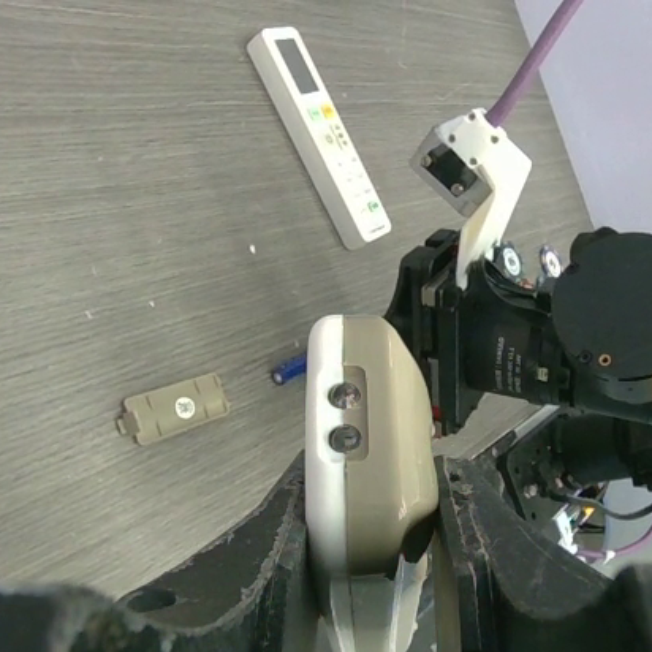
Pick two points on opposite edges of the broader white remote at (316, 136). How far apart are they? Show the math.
Physical size ≈ 3.7 cm
Edges: (295, 147), (342, 123)
Size in pixels = √((342 - 295)² + (147 - 123)²) = 53 px
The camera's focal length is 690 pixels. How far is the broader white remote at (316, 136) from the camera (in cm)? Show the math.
Depth = focal length · physical size / size in pixels = 690 · 3.7 / 53 = 48.2 cm
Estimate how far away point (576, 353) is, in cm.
25.6
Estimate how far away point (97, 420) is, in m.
0.318
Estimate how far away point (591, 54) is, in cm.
78.2
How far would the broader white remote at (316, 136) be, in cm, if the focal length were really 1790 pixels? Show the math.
Depth = focal length · physical size / size in pixels = 1790 · 3.7 / 53 = 125.0 cm
